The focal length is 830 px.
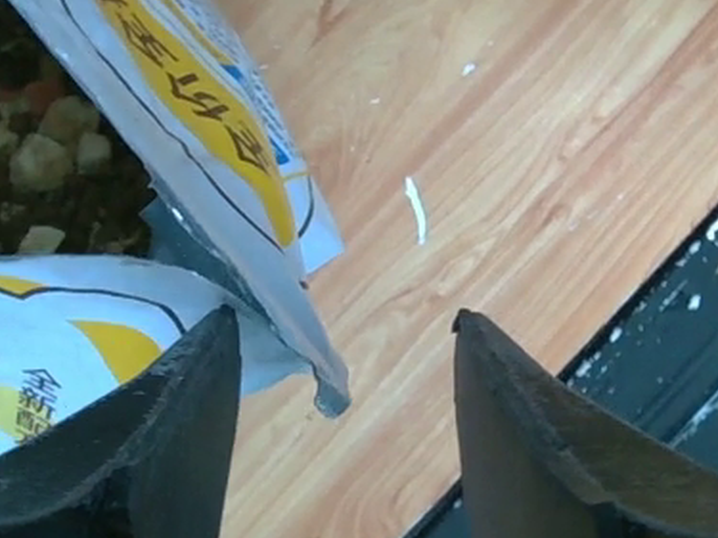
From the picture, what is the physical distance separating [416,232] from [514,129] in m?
0.069

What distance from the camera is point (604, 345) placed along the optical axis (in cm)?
42.3

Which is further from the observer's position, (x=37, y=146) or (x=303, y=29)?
(x=303, y=29)

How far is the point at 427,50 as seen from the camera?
0.387m

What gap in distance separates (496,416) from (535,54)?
1.029 ft

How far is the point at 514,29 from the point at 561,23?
0.91 inches

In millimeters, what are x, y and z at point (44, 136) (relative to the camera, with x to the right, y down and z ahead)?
(-112, -47, 290)

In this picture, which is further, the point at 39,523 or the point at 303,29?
the point at 303,29

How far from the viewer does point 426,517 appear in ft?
1.455

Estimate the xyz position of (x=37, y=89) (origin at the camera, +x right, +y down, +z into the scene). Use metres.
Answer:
(-0.116, -0.065, 0.293)

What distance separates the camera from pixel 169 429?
3.63 inches

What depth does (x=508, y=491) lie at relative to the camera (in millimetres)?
102

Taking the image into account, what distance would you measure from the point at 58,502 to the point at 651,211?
0.383m

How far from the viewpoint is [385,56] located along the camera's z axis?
0.387 m

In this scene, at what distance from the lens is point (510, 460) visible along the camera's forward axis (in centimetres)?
10.2

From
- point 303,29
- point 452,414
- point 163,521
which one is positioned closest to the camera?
point 163,521

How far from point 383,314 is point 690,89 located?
0.185m

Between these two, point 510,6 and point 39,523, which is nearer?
point 39,523

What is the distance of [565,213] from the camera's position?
407 millimetres

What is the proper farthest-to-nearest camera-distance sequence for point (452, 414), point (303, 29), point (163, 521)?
1. point (452, 414)
2. point (303, 29)
3. point (163, 521)

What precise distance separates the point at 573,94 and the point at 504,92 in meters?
0.034

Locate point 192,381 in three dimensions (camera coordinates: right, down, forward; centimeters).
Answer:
(-2.2, 1.4, 10.8)

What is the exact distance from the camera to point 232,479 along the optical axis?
1.403ft
